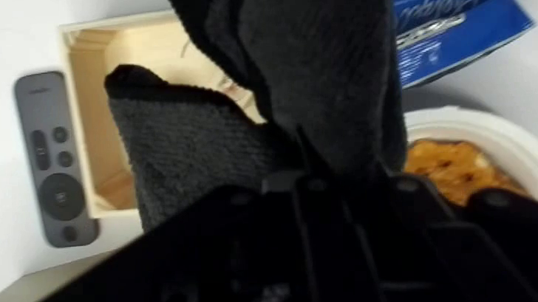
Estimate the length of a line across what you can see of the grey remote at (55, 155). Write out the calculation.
True span: about 14.1 cm
Endpoints: (38, 74), (74, 246)
Apparent span = sqrt((74 - 38)^2 + (246 - 74)^2) = 176 px
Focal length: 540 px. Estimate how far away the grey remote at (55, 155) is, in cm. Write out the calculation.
Depth = focal length * true span / apparent span = 540 * 14.1 / 176 = 43.3 cm
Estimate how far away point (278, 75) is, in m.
0.141
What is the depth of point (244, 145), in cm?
15.2
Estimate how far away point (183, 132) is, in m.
0.158
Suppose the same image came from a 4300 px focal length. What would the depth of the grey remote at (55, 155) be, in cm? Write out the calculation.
Depth = focal length * true span / apparent span = 4300 * 14.1 / 176 = 344.5 cm
